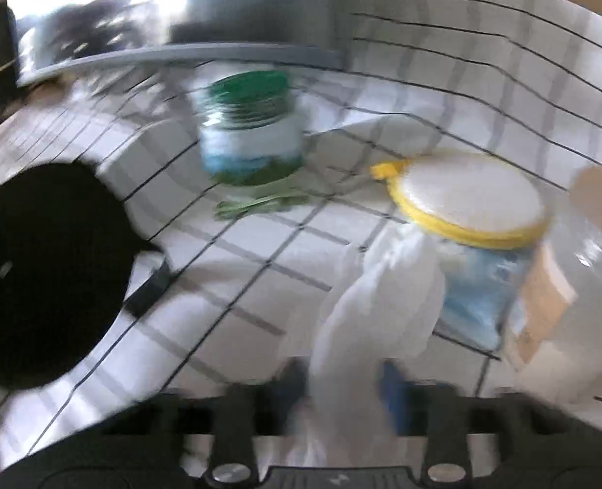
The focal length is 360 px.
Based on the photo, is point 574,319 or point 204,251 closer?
point 574,319

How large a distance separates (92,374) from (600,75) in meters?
0.413

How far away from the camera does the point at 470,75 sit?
24.7 cm

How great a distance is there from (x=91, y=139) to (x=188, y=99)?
0.142 m

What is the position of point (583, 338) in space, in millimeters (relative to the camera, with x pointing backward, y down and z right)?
(-91, 29, 92)

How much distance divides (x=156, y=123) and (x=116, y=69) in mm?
234

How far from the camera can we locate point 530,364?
0.390ft

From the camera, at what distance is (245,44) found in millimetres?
254

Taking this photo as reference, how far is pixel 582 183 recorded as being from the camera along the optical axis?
107mm

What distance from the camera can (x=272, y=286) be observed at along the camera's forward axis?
8.44 inches

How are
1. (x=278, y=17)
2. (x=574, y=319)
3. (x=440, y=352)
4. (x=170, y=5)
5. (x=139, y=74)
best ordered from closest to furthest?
(x=574, y=319), (x=440, y=352), (x=278, y=17), (x=170, y=5), (x=139, y=74)

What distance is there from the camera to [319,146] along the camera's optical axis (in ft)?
0.964

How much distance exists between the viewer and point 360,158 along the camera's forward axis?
29.1 centimetres

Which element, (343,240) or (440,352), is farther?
(343,240)

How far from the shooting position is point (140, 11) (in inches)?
11.68

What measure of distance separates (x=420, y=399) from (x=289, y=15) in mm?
244

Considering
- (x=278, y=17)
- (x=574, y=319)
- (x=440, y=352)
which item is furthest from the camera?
(x=278, y=17)

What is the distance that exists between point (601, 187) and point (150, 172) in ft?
0.987

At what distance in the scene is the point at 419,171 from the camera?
0.232 metres

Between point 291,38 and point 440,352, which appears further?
point 291,38

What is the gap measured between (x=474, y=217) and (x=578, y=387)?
11.7 cm

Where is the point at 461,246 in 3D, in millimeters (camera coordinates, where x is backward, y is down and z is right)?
(-189, 0, 88)

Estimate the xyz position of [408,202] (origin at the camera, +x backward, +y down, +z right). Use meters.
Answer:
(-0.210, -0.026, 0.063)
